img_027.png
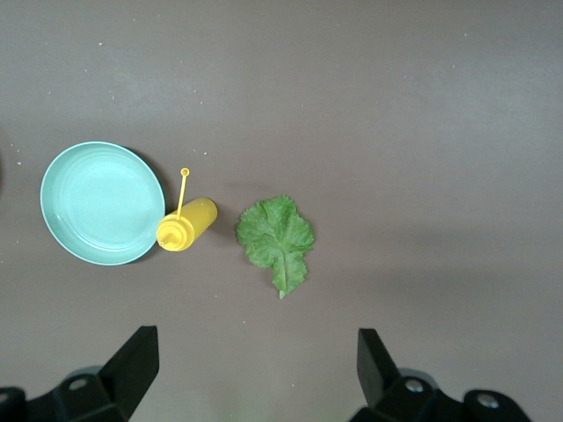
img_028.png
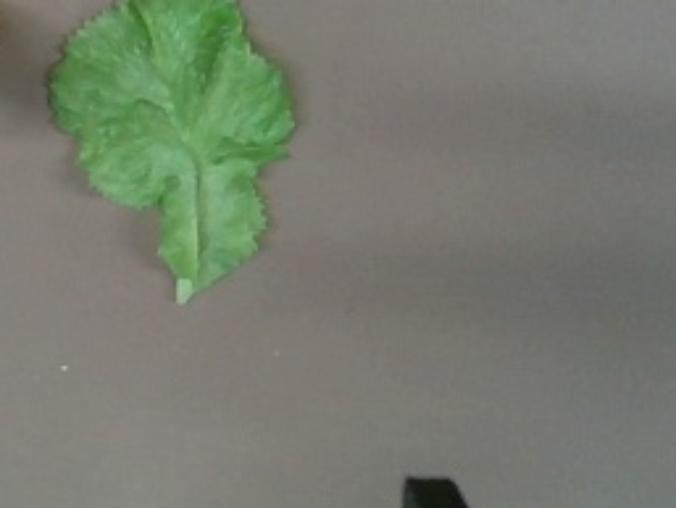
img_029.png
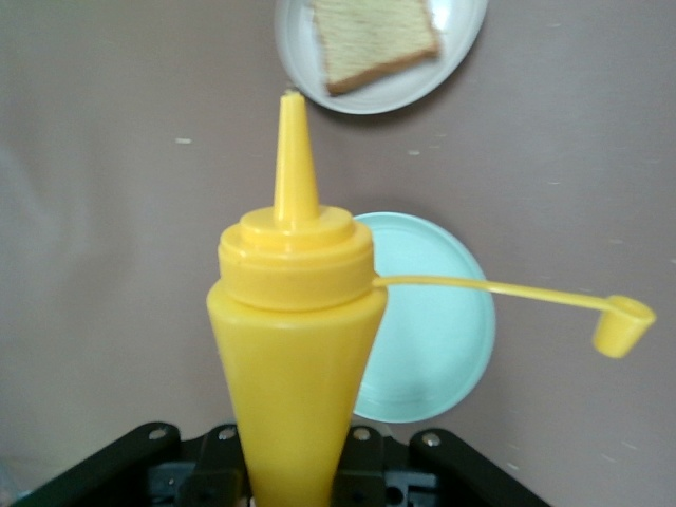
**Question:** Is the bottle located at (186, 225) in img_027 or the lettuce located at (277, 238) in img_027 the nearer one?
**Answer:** the bottle

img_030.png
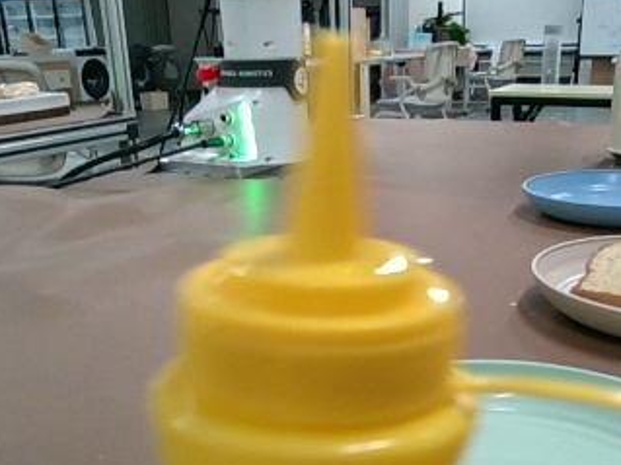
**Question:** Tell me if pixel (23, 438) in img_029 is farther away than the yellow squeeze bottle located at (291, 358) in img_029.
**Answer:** yes

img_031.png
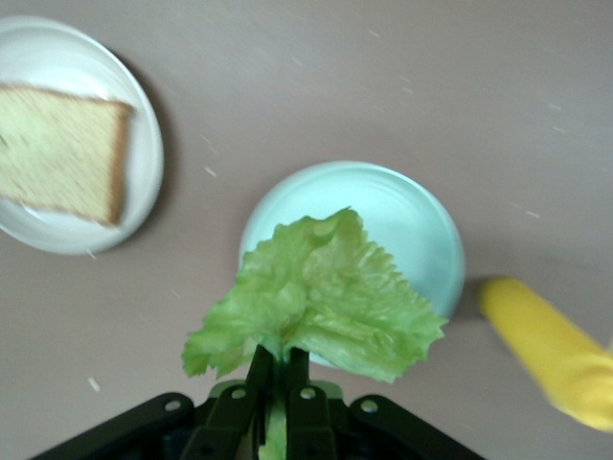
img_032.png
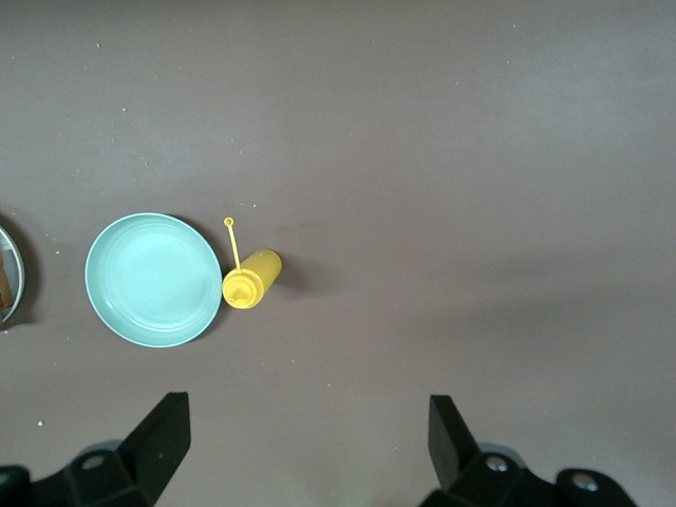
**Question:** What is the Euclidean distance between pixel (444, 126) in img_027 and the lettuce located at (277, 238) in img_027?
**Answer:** approx. 31.3 cm

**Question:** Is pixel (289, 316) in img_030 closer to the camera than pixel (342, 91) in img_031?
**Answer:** yes

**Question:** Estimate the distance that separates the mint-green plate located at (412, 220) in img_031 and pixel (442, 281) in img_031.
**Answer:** approx. 6.4 cm

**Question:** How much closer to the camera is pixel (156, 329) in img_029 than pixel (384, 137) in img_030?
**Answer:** 86.8 cm

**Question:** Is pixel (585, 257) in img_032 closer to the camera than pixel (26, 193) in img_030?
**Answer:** yes

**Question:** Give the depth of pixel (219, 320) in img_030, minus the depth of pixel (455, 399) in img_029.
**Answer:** -27.0 cm

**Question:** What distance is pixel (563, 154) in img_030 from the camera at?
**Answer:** approx. 117.3 cm

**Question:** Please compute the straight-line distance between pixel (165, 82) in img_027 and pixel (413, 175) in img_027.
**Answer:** approx. 41.2 cm

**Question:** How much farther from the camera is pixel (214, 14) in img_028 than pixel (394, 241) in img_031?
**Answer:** 14.5 cm

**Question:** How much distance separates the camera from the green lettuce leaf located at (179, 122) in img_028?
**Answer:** approx. 51.4 cm

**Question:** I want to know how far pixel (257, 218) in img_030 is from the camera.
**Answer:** approx. 79.6 cm

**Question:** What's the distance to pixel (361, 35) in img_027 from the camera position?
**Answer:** approx. 50.0 cm

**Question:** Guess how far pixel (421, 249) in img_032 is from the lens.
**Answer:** approx. 59.3 cm

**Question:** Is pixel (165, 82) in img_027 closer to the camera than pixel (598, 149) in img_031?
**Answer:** no

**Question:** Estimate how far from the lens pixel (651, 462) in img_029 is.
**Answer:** approx. 33.0 cm

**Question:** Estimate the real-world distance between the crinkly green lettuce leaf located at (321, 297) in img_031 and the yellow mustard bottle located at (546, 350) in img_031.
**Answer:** approx. 19.7 cm

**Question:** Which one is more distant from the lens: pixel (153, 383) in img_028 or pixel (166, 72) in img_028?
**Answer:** pixel (153, 383) in img_028

